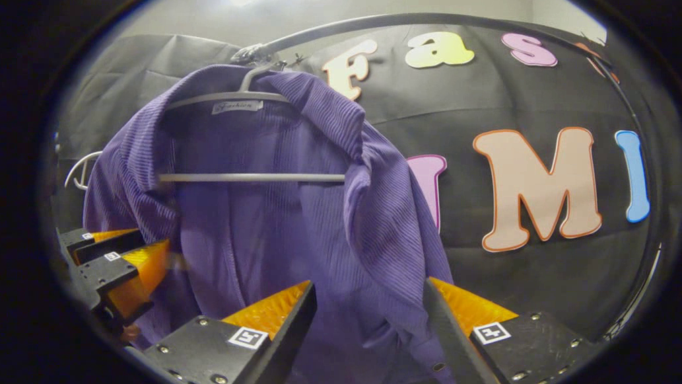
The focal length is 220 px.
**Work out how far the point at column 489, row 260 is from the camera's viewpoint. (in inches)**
13.6 inches

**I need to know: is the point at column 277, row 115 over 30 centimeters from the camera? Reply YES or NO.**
NO

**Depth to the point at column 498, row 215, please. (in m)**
0.347 meters

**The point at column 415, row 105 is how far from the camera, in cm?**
50.2 centimeters

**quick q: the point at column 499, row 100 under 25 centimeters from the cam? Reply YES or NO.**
NO

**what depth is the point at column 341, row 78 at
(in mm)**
673 millimeters

